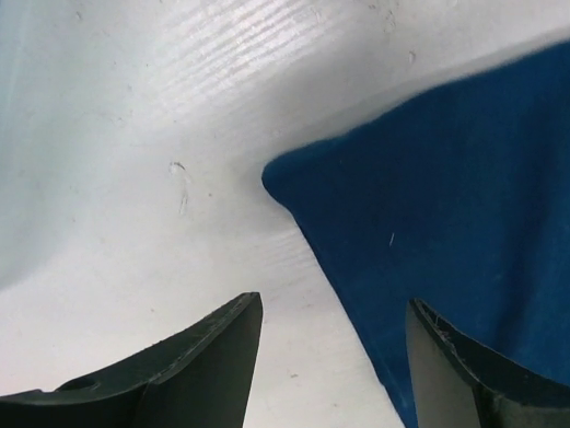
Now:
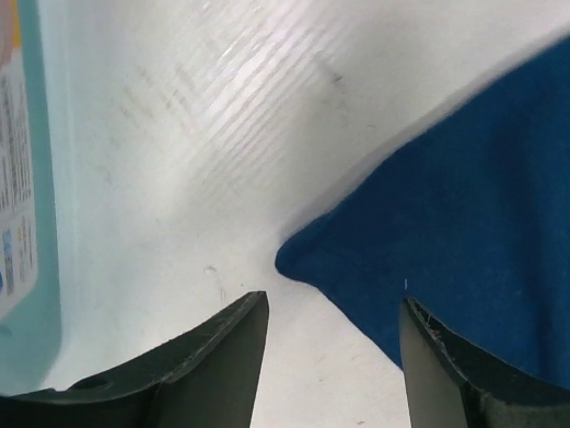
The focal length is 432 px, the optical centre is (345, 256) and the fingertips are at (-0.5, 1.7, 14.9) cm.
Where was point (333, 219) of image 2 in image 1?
[338, 147]
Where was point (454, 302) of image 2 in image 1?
[433, 271]
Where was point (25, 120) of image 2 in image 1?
out of view
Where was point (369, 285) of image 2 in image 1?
[353, 230]
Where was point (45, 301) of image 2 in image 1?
out of view
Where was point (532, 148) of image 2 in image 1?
[568, 128]
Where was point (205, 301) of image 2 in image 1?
[160, 201]
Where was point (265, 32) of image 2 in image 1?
out of view
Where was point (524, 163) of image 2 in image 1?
[554, 143]
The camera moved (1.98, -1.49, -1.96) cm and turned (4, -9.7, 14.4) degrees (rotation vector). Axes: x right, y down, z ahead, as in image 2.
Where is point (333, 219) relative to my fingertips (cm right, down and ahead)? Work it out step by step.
Match in image 1: (338, 147)
Lens distortion: small
Corrected for the turn = (338, 147) rotated by (-4, 9.7, -14.4) degrees = (387, 174)
Shift in x = 387 − 333 = 54 px
Pixels from centre = 387 − 345 = 42 px
Depth = (focal length × move right − pixels from centre × move ahead) ÷ shift = (432 × 1.98 − 42 × (-1.96)) ÷ 54 = (855.36 − (-82.32)) ÷ 54 = 937.68 ÷ 54 = 17.4 cm
Right of the camera = (x − centre x) × depth ÷ focal length = (333 − 345) × 17.4 ÷ 432 = -0.5 cm
Down from the camera = (y − centre y) × depth ÷ focal length = (219 − 256) × 17.4 ÷ 432 = -1.5 cm
Offset = (right, down, depth) − fingertips = (-0.5, -1.5, 17.4) − (-0.5, 1.7, 14.9) = (0.0, -3.2, 2.5) cm
Between the fingers? no
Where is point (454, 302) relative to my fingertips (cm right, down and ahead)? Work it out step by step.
Match in image 1: (433, 271)
Lens distortion: small
Corrected for the turn = (433, 271) rotated by (-4, 9.7, -14.4) degrees = (517, 269)
Shift in x = 517 − 454 = 63 px
Pixels from centre = 517 − 345 = 172 px
Depth = (focal length × move right − pixels from centre × move ahead) ÷ shift = (432 × 1.98 − 172 × (-1.96)) ÷ 63 = (855.36 − (-337.12)) ÷ 63 = 1192.48 ÷ 63 = 18.9 cm
Right of the camera = (x − centre x) × depth ÷ focal length = (454 − 345) × 18.9 ÷ 432 = 4.8 cm
Down from the camera = (y − centre y) × depth ÷ focal length = (302 − 256) × 18.9 ÷ 432 = 2.0 cm
Offset = (right, down, depth) − fingertips = (4.8, 2.0, 18.9) − (-0.5, 1.7, 14.9) = (5.3, 0.3, 4.0) cm
Between the fingers? no
